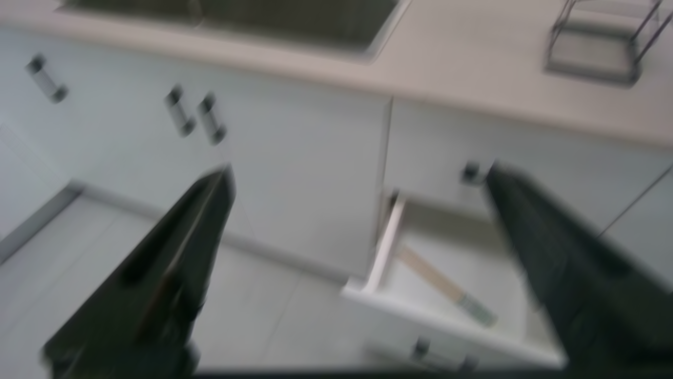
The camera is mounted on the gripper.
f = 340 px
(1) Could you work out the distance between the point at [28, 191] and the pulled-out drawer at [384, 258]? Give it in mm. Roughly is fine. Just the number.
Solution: 1224
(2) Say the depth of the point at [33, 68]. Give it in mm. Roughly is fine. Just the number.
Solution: 776
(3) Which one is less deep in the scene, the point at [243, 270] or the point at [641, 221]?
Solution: point at [641, 221]
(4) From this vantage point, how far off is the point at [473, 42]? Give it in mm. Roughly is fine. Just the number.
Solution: 590
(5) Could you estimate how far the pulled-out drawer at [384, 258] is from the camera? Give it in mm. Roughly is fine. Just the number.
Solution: 620
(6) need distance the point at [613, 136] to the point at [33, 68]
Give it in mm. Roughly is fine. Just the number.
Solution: 1083
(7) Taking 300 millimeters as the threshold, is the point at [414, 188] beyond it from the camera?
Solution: yes
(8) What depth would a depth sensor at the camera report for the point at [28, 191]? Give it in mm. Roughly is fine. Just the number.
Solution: 1162
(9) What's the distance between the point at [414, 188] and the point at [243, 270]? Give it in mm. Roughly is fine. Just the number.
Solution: 711
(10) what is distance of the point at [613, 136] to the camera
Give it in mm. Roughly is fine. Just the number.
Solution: 428
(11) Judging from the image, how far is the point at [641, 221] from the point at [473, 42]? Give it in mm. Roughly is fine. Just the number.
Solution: 381
